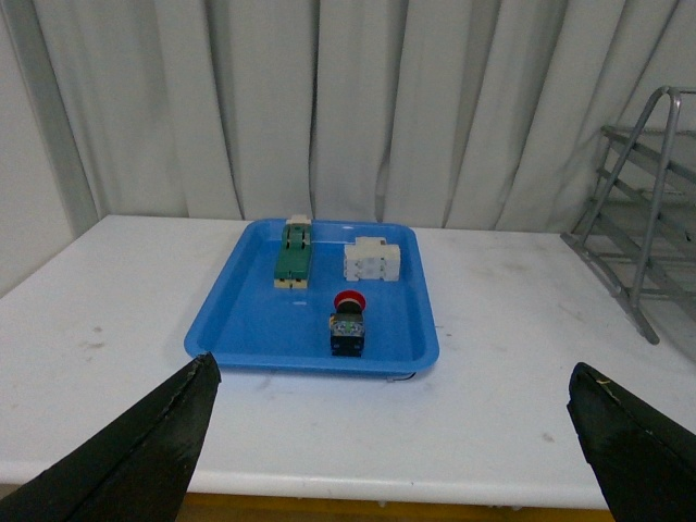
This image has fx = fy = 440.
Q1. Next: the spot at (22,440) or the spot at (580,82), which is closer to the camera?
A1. spot at (22,440)

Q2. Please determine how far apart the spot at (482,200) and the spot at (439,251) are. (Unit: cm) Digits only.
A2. 12.0

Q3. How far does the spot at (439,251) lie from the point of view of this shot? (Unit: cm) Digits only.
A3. 68.4

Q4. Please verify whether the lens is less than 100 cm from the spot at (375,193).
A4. yep

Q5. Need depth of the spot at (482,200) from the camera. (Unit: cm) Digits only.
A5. 71.7

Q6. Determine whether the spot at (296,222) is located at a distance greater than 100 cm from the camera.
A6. nope

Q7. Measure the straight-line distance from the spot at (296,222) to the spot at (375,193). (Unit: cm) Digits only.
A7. 15.1

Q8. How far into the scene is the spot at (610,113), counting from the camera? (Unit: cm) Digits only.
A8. 63.1

